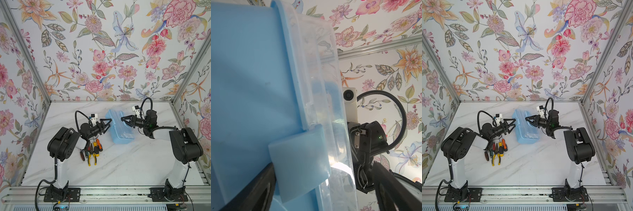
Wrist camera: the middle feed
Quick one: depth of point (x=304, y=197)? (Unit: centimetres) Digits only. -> 11.0
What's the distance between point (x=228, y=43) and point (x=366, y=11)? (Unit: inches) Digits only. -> 21.5
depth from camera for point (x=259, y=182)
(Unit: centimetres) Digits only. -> 7.6
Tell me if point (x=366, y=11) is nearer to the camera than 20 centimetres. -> No
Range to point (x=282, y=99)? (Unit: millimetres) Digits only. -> 103
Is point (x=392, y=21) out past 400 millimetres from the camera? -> Yes
